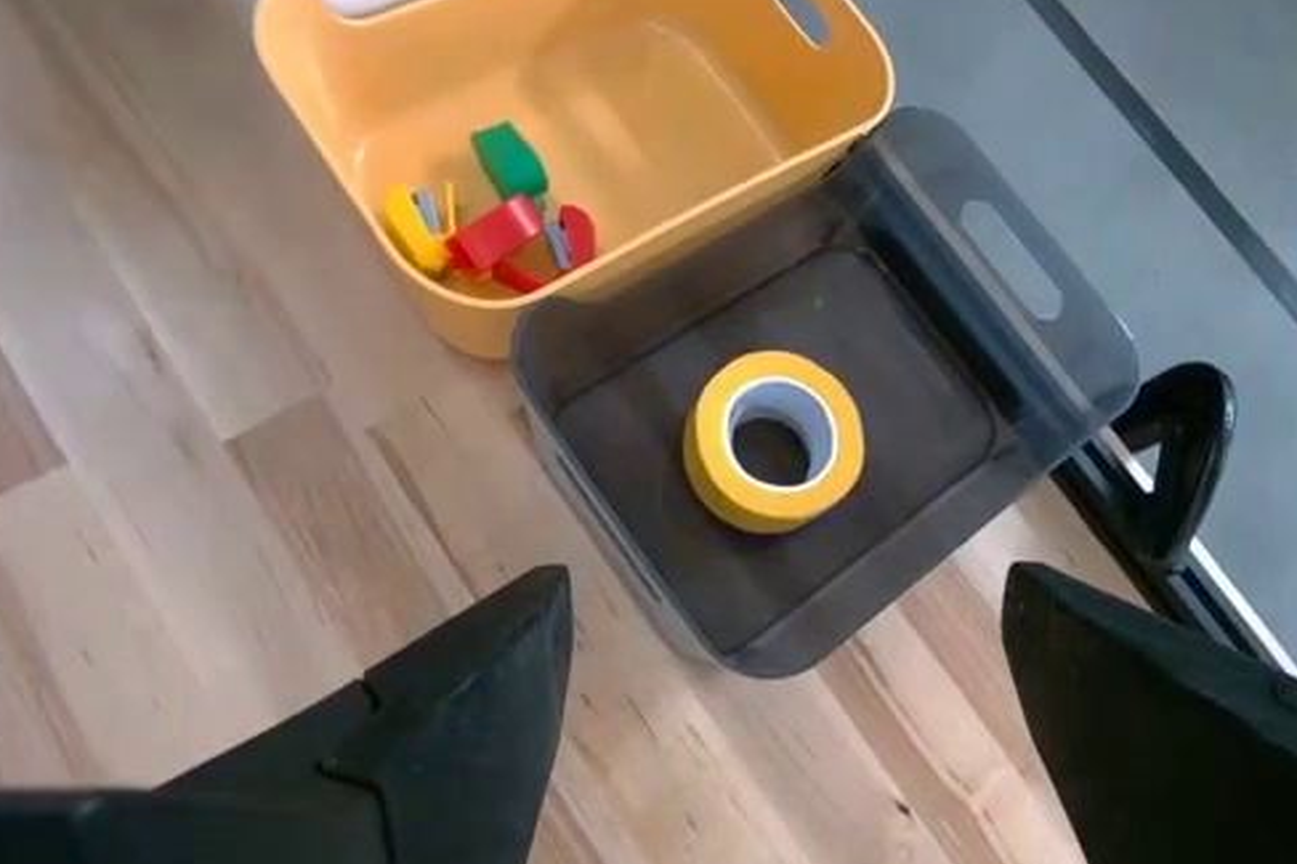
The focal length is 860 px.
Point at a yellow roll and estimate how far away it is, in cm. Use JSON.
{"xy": [772, 384], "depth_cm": 30.3}
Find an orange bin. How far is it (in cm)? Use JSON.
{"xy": [671, 91], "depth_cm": 39.3}
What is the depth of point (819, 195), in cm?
38.8
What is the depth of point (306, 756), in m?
0.061
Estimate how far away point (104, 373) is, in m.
0.306
